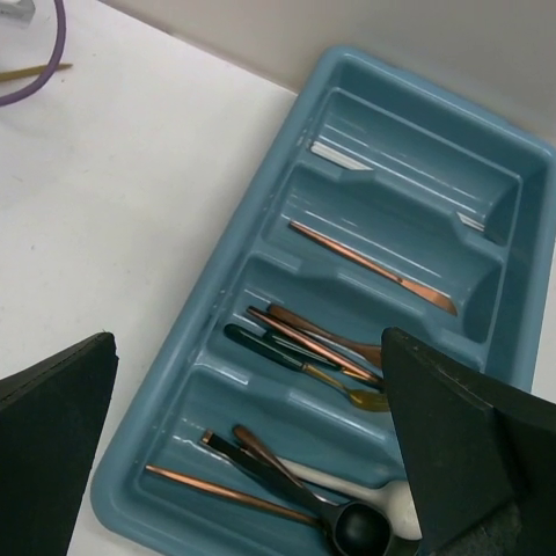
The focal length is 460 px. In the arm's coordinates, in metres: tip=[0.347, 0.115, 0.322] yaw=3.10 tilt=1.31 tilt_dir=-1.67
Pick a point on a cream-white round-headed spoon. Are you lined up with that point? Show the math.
Cream-white round-headed spoon: at (392, 498)
Going straight down, the gripper lands at: (199, 437)
Error right in the image ≈ 0.161 m
Error up in the image ≈ -0.051 m
Image right, in the arm's axes = (cos(yaw), sin(yaw)) = (cos(3.10), sin(3.10)) = (-0.999, 0.042)
Image up, in the arm's axes = (-sin(yaw), cos(yaw)) = (-0.042, -0.999)
Move = error right × image right + error up × image up = 0.161 × (-0.999, 0.042) + (-0.051) × (-0.042, -0.999) = (-0.159, 0.058) m
Goal = tip + move = (0.347, 0.115) + (-0.159, 0.058) = (0.188, 0.173) m
Length of the move = √((-0.159)² + 0.058²) = 0.169 m
Lined up (within 0.02 m)? 0.169 ≥ 0.02, so no
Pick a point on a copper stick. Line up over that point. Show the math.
Copper stick: at (425, 292)
Going straight down, the gripper lands at: (199, 437)
Error right in the image ≈ 0.236 m
Error up in the image ≈ 0.151 m
Image right, in the arm's axes = (cos(yaw), sin(yaw)) = (cos(3.10), sin(3.10)) = (-0.999, 0.042)
Image up, in the arm's axes = (-sin(yaw), cos(yaw)) = (-0.042, -0.999)
Move = error right × image right + error up × image up = 0.236 × (-0.999, 0.042) + 0.151 × (-0.042, -0.999) = (-0.242, -0.141) m
Goal = tip + move = (0.347, 0.115) + (-0.242, -0.141) = (0.105, -0.026) m
Length of the move = √((-0.242)² + (-0.141)²) = 0.280 m
Lined up already (within 0.02 m)? 0.280 ≥ 0.02, so no
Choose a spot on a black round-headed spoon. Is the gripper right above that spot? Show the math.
Black round-headed spoon: at (358, 527)
Going straight down, the gripper lands at: (199, 437)
Error right in the image ≈ 0.131 m
Error up in the image ≈ -0.073 m
Image right, in the arm's axes = (cos(yaw), sin(yaw)) = (cos(3.10), sin(3.10)) = (-0.999, 0.042)
Image up, in the arm's axes = (-sin(yaw), cos(yaw)) = (-0.042, -0.999)
Move = error right × image right + error up × image up = 0.131 × (-0.999, 0.042) + (-0.073) × (-0.042, -0.999) = (-0.128, 0.078) m
Goal = tip + move = (0.347, 0.115) + (-0.128, 0.078) = (0.219, 0.193) m
Length of the move = √((-0.128)² + 0.078²) = 0.150 m
Lined up (within 0.02 m)? 0.150 ≥ 0.02, so no
